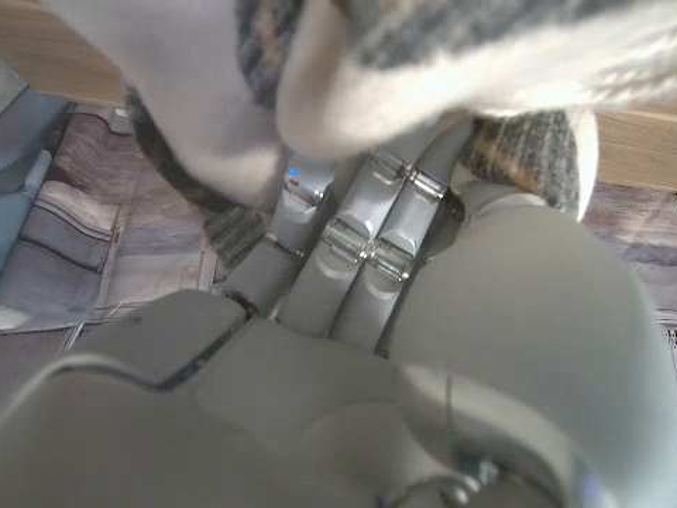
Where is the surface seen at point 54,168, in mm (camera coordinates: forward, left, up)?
(578, 479, 133)

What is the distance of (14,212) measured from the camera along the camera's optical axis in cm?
53.7

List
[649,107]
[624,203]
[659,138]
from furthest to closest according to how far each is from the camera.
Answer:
[624,203], [659,138], [649,107]

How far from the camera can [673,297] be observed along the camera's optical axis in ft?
1.695

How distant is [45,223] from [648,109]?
984 mm

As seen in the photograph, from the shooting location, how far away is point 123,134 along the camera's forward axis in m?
0.663

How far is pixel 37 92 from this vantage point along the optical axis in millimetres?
623

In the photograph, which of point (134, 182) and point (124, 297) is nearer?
point (124, 297)

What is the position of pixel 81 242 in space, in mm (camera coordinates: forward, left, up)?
(579, 441, 18)

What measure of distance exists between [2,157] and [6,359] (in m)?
0.300

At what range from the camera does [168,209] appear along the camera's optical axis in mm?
593

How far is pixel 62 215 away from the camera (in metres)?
0.568

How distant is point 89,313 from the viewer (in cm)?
54.5

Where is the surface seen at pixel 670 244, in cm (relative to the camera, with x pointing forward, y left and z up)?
(57.2, -66.0, 1.7)

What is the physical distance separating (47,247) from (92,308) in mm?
112

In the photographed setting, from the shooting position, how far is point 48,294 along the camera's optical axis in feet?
1.751

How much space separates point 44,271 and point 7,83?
1.020 ft

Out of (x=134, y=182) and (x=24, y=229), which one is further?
(x=134, y=182)

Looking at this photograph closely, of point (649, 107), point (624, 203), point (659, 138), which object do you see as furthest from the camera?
point (624, 203)

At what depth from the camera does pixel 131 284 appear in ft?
1.799

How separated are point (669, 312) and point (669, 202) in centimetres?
26.8

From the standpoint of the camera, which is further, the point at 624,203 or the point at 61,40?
the point at 624,203

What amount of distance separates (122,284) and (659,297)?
933mm
